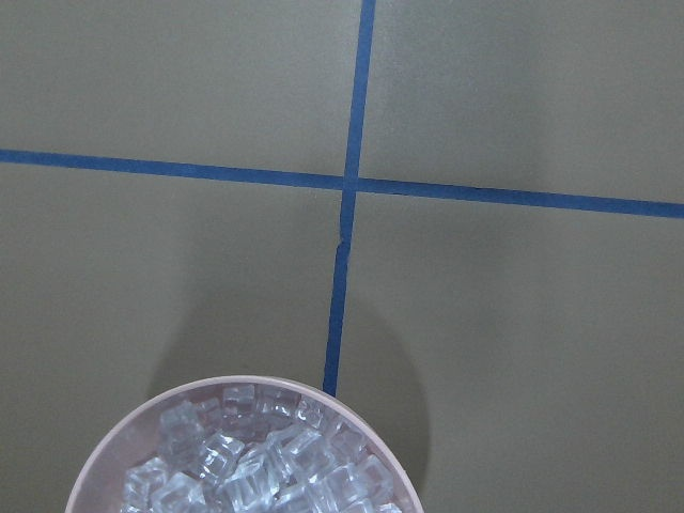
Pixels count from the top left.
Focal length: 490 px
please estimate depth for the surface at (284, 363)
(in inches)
Depth: 14.1 in.

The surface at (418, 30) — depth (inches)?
Close to 14.2 in.

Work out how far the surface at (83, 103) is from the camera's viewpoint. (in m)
Close to 0.378 m.

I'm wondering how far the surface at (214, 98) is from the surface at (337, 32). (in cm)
Roughly 10.4 cm.

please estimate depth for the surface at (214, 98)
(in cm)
The surface at (214, 98) sits about 37.1 cm away.

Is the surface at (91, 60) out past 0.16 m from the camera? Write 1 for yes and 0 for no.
1

